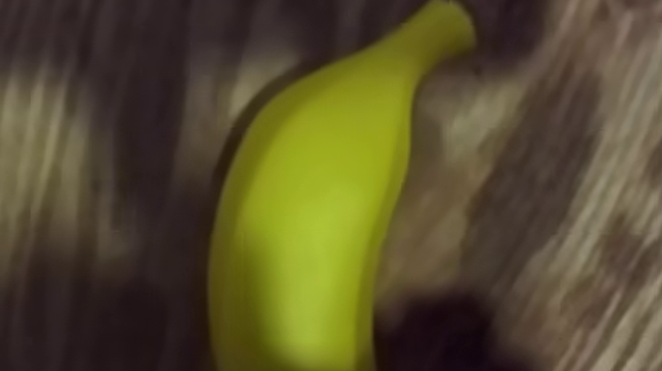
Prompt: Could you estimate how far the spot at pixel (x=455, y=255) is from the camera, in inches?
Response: 6.2 in

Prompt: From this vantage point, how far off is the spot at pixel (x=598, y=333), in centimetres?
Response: 16.3 cm

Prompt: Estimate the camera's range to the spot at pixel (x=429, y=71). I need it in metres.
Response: 0.149 m

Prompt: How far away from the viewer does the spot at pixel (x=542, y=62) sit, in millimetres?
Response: 151 mm

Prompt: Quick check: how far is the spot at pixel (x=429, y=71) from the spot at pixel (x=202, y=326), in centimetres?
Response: 8.7 cm

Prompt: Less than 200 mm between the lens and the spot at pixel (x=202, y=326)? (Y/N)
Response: Y

